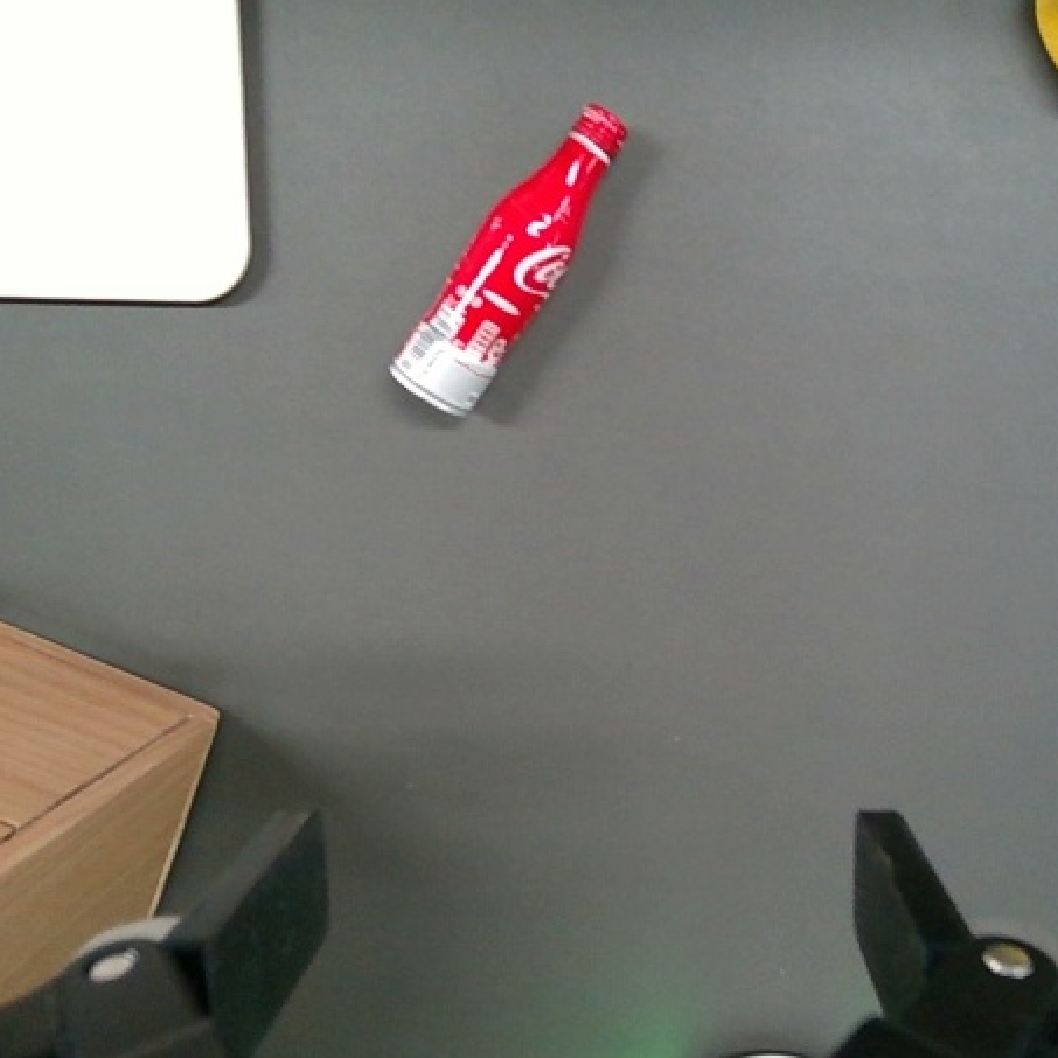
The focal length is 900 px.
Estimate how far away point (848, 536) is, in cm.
55.9
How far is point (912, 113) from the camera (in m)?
0.520
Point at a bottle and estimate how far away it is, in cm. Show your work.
Pixel: (514, 262)
Edge pixels: (424, 397), (611, 116)
Span in the image = √((611 - 424)² + (397 - 116)²) = 338 px
Real span ≈ 18.8 cm
Depth = focal length · real span / span in the image = 900 · 18.8 / 338 = 50.1 cm
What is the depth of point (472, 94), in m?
0.525
